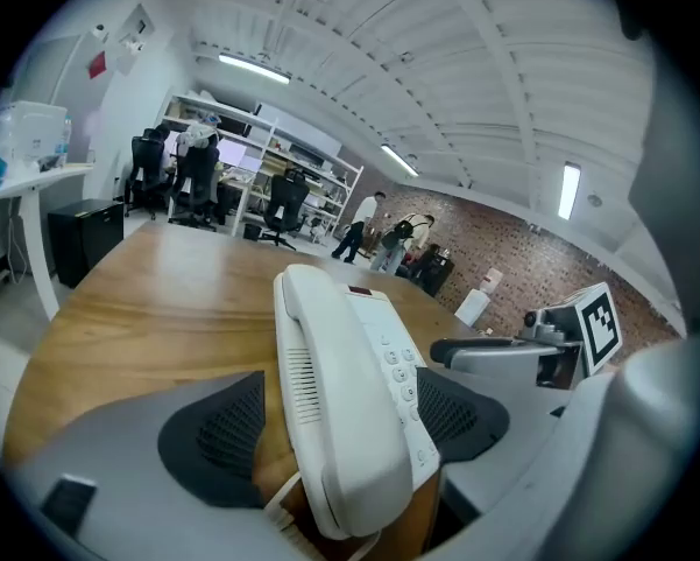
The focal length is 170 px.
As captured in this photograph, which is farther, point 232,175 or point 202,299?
point 232,175

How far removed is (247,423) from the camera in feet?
0.258

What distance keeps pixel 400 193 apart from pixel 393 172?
24.84 inches

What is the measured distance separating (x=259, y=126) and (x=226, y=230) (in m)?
2.047

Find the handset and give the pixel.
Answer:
[333, 381]

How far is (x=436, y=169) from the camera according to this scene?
3.435 metres

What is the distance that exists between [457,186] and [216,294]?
14.973 feet

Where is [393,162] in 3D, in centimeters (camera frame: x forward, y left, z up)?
(388.9, -110.4, 295.9)

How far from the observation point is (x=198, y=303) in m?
0.173

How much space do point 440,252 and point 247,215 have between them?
3.874 m

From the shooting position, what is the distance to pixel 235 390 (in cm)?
7.9

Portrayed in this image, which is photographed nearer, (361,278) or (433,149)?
(361,278)

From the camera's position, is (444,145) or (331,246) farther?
(331,246)

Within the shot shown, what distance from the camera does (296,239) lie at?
10.617 ft

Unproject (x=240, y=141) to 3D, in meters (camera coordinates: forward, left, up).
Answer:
(2.132, 1.774, 2.295)

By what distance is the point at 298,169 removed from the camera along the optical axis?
3.067m

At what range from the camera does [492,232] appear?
2.746 meters

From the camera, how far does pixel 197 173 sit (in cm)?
118.9
